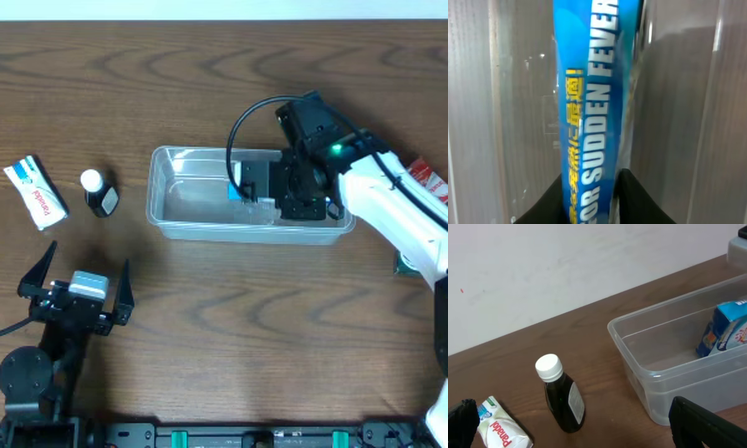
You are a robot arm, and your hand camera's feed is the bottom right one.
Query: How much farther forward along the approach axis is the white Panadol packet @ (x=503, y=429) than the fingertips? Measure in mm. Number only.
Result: 123
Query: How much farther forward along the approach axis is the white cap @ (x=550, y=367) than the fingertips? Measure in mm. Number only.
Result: 123
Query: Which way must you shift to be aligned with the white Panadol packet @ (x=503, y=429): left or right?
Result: left
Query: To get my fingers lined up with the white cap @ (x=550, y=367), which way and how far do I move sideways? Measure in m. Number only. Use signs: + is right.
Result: -0.022
